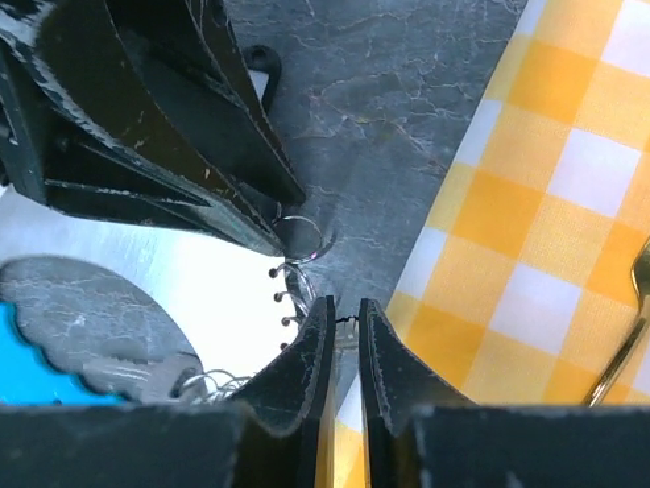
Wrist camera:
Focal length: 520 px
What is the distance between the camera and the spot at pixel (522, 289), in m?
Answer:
0.177 metres
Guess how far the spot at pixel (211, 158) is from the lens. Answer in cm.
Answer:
19.6 centimetres
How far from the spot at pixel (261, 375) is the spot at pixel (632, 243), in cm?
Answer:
14.3 centimetres
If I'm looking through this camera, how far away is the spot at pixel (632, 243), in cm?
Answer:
17.1 centimetres
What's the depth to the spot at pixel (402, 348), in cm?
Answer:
10.6 centimetres
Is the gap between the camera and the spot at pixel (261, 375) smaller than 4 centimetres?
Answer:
No
